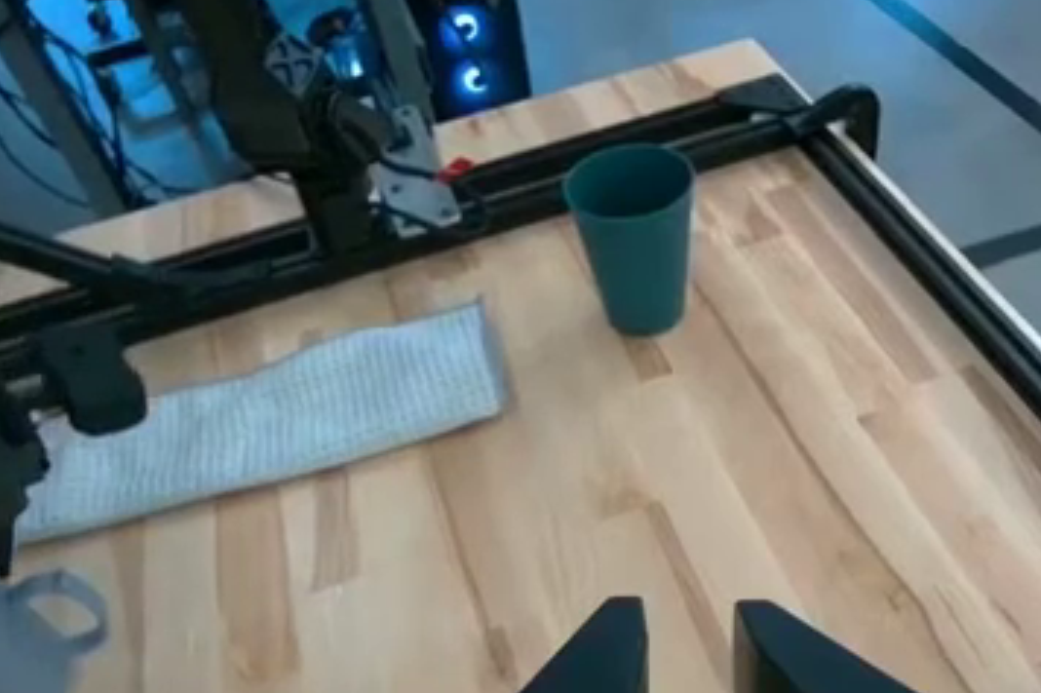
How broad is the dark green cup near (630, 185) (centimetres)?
Approximately 6.6 cm.
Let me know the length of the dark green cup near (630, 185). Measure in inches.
I'd put the dark green cup near (630, 185) at 4.8 in.
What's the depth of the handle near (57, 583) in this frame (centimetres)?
That's 50.8 cm.
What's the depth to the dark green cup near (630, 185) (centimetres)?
I'd estimate 61.8 cm.
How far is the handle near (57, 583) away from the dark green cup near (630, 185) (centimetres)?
Around 40.9 cm.
